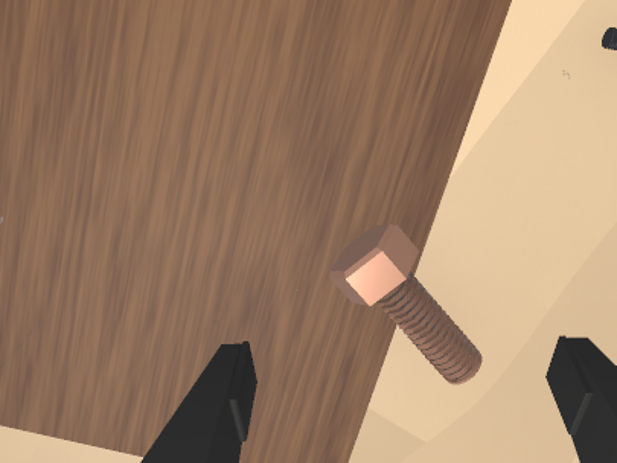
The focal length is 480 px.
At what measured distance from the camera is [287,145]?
101 mm

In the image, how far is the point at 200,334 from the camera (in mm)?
116

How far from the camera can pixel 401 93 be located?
0.315 feet

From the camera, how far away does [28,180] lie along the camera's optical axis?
108 millimetres

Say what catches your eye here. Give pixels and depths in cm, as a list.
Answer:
- bolt (407,302): 9.7 cm

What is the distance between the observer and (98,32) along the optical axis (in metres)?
0.097

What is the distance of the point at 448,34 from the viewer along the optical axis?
0.092 metres

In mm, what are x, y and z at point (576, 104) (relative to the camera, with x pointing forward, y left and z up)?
(94, -55, 26)

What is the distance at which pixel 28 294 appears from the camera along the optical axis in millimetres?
116

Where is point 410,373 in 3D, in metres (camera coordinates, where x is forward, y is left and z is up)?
(0.115, -0.025, -0.034)

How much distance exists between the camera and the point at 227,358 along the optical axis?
99mm
